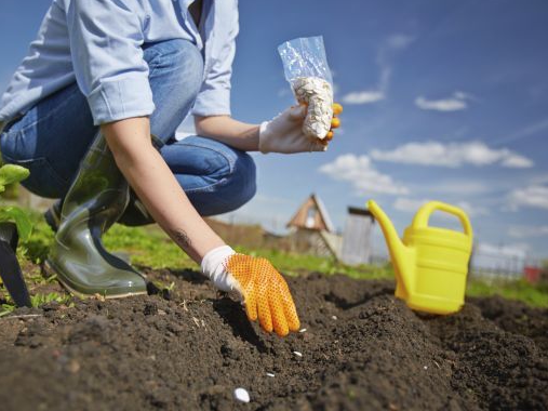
how about the plastic bag of seeds seen at (x=309, y=81), is it farther than 0.9m from the camera
True or false? Answer: true
How far back from the lens is the yellow watering can seen at (x=429, y=259)? Answer: 1.55m or so.
Guess how far the blue jeans seen at (x=172, y=98) is from the lens. Answer: Depth: 1.29m.
How far is the yellow watering can seen at (x=429, y=259) located from the green rubber boot seen at (x=88, y=229)? Answer: That's roughly 0.84m.
The spot at pixel (x=271, y=287) is how far from the plastic bag of seeds seen at (x=309, y=81)? Answer: roughly 0.48m
distance from camera to the green rubber boot seen at (x=88, y=229)? Answer: Estimated at 1.28m.
